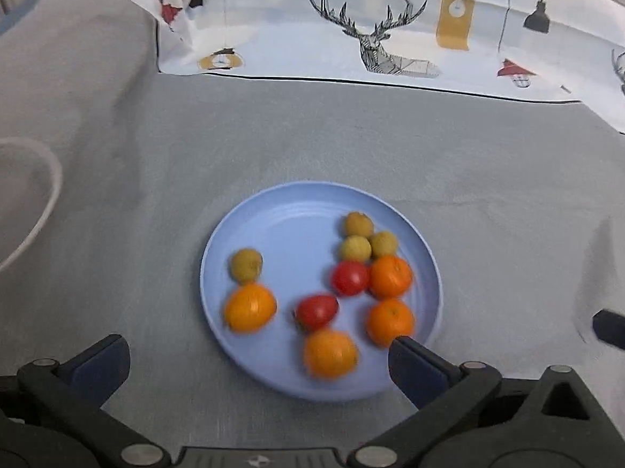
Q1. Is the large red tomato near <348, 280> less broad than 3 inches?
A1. yes

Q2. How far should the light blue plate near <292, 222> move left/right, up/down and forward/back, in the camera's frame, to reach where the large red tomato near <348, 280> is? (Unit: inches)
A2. 1.6 inches to the right, 1.9 inches down, 1.9 inches back

